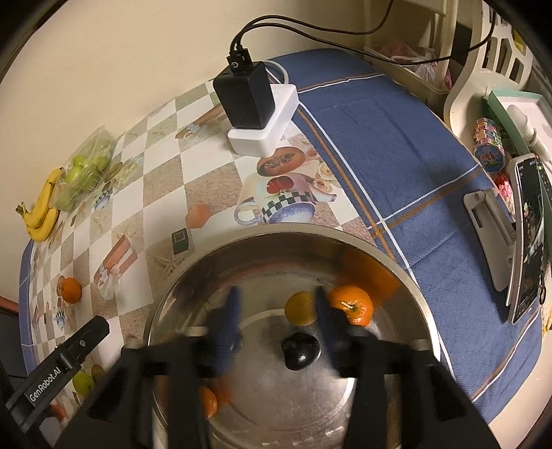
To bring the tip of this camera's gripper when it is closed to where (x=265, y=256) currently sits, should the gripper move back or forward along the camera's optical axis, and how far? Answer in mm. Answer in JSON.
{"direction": "forward", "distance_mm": 38}

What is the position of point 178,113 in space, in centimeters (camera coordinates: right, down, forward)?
(-16.9, -21.5, 29.5)

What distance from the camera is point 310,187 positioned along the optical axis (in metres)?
0.197

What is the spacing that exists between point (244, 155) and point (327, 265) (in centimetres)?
15.4

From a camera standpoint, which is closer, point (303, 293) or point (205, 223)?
point (303, 293)

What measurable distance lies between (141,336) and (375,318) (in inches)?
9.07

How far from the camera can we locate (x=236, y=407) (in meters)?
0.139

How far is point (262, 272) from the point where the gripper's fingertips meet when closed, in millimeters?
45

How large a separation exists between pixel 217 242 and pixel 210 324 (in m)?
0.083

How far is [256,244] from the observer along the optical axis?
0.524 ft

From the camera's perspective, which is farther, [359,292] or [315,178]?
[315,178]

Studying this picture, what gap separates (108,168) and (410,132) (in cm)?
50.2

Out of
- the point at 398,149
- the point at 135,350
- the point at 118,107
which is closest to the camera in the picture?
the point at 135,350

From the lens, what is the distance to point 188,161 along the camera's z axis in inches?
9.64

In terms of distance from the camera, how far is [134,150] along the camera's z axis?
0.291 m

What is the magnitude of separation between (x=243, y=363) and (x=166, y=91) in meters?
0.465

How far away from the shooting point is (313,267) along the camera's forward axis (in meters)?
0.164

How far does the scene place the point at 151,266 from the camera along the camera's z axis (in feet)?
0.662

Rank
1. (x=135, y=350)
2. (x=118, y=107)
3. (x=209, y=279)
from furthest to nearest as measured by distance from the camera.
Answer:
(x=118, y=107)
(x=209, y=279)
(x=135, y=350)

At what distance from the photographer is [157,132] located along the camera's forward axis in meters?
0.291

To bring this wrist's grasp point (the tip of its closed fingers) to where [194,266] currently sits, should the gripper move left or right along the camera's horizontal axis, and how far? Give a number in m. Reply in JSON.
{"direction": "left", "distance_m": 0.065}

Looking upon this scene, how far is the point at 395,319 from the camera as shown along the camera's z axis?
132 mm

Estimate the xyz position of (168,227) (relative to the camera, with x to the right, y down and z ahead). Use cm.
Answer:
(-11.9, -1.1, 21.4)

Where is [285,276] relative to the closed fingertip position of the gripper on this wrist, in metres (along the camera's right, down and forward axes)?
(0.007, -0.005, 0.041)

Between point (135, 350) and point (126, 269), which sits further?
point (126, 269)

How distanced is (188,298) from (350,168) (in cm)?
19.7

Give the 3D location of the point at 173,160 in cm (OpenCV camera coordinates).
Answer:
(-14.0, -10.6, 25.3)
